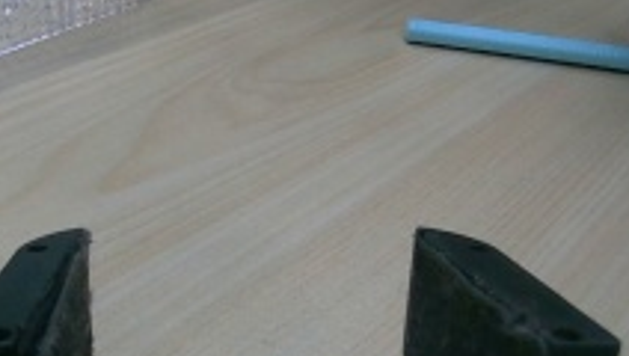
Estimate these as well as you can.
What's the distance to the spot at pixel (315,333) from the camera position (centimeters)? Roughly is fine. about 16 cm
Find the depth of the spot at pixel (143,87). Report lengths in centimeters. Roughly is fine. about 23 cm
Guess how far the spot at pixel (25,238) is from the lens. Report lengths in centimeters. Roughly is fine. about 16 cm
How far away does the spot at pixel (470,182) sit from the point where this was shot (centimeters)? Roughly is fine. about 22 cm
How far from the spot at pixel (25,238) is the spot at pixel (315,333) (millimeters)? about 81 mm
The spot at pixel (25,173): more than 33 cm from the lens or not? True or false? false
